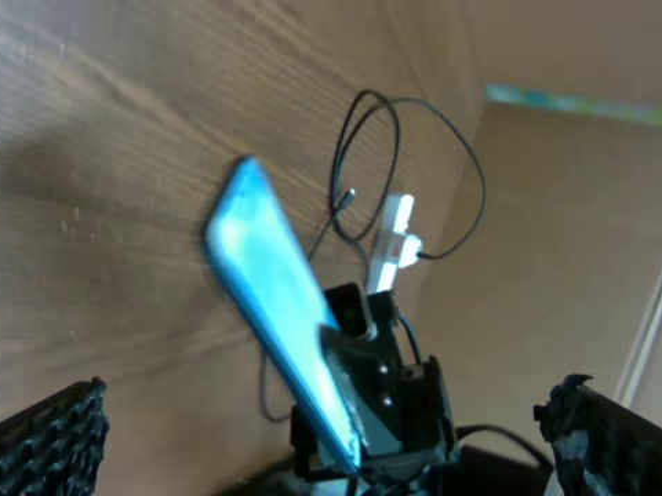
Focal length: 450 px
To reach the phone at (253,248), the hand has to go left.
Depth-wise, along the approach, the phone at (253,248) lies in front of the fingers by 0.09 m.
